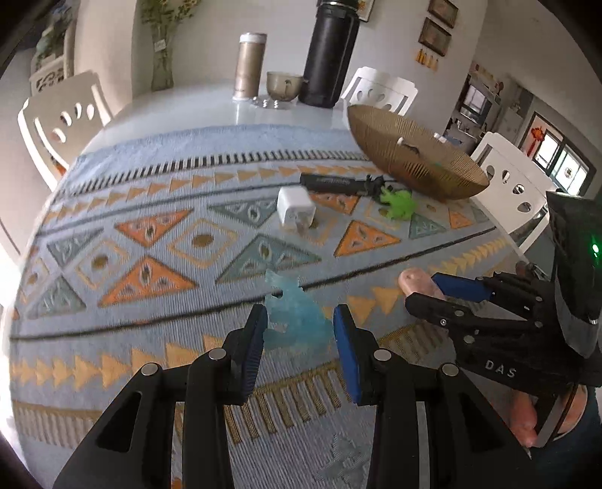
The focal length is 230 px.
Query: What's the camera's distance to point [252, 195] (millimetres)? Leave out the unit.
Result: 230
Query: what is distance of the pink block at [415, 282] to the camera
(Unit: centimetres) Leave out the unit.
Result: 17
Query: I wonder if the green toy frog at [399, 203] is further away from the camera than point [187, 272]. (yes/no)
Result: yes
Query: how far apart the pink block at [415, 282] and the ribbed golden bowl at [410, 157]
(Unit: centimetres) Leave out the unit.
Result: 15
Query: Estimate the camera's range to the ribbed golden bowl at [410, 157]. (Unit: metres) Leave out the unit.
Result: 0.23
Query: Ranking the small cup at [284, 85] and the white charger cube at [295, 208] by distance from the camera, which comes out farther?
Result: small cup
